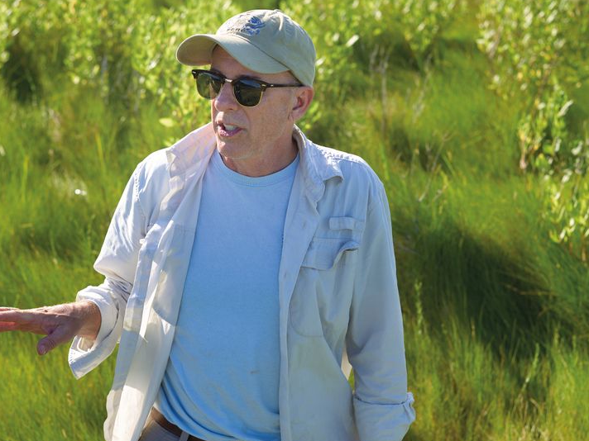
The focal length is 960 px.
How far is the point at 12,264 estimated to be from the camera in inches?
199

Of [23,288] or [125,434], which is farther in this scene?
[23,288]

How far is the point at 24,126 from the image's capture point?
21.7 ft

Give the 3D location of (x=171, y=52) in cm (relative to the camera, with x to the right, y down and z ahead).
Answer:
(-79, -108, 617)

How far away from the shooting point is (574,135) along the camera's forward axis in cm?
631

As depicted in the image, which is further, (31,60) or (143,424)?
(31,60)

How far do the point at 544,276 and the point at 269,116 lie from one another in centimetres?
263

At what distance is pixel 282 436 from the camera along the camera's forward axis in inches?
96.1

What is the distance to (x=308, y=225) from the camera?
97.2 inches

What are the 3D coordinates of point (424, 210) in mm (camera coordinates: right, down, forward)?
(689, -54, 5091)

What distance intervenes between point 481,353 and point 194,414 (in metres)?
2.07

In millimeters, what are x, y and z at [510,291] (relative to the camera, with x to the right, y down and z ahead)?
(1083, 358, 4818)

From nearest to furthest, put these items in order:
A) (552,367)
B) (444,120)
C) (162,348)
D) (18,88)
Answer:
(162,348) < (552,367) < (444,120) < (18,88)

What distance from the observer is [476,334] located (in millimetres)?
4495

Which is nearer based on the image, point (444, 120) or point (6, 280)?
point (6, 280)

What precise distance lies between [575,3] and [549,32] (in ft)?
4.55

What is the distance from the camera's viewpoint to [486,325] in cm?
460

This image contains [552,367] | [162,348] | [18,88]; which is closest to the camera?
[162,348]

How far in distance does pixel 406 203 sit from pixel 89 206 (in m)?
1.81

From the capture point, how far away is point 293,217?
249 centimetres

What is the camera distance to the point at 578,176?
526 centimetres

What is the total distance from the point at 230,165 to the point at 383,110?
12.1ft

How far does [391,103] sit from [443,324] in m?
2.57
